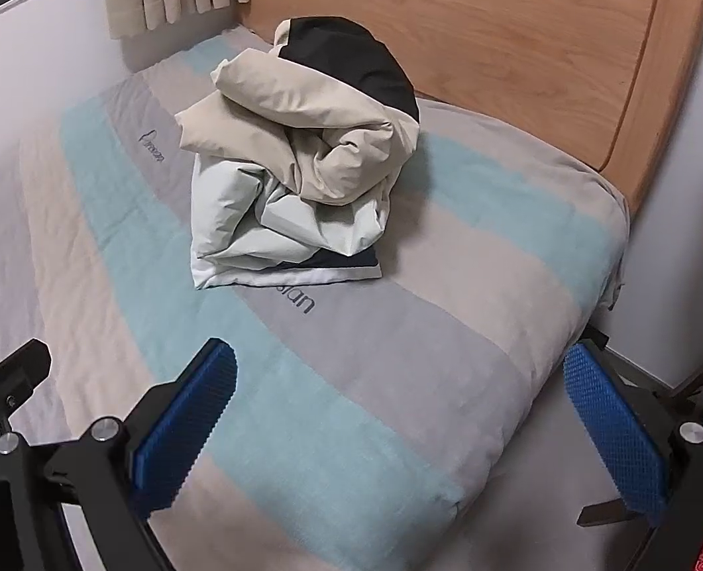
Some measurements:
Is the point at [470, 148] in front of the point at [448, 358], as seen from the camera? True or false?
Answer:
false
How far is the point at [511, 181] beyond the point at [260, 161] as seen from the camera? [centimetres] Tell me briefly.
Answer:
About 16.7 cm further away.
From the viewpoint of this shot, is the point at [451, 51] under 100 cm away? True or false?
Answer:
true
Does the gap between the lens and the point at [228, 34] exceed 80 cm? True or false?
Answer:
true
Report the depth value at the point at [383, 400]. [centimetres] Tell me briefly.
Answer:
Maybe 39.7 cm.
